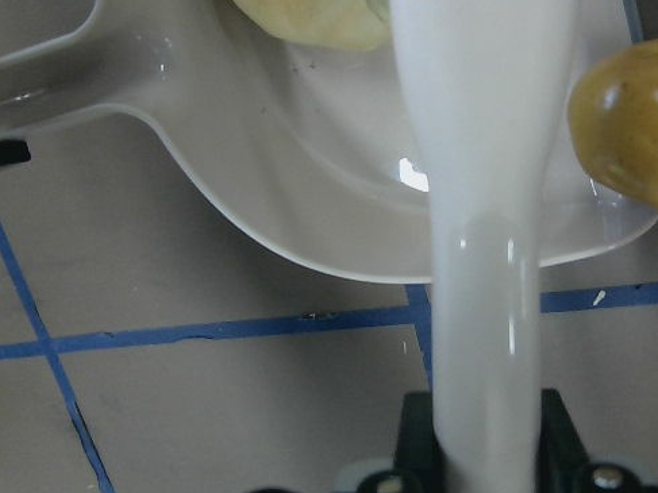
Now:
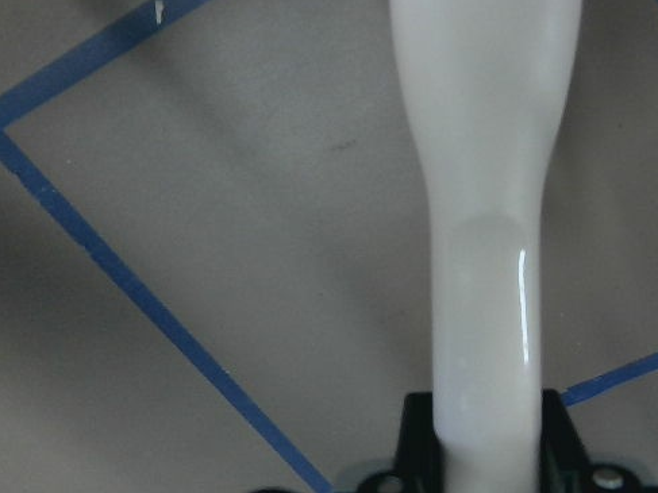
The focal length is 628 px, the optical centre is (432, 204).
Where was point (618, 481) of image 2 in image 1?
on the gripper
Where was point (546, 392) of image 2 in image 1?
on the gripper
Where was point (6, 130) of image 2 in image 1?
hidden
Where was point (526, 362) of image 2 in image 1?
moved
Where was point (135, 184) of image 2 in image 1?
hidden
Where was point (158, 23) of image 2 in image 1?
[594, 305]
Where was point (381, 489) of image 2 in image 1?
on the gripper
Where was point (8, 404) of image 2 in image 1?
out of view
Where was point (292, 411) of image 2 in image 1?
out of view
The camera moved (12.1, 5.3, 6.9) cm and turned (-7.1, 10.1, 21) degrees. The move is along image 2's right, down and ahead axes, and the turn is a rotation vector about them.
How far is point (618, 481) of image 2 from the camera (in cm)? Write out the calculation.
Same point in image 1: it moves with the camera, so can't triangulate
Depth by eye ≈ 11.2 cm
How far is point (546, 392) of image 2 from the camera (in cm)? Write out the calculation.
Same point in image 1: it moves with the camera, so can't triangulate
Depth by eye ≈ 15.5 cm
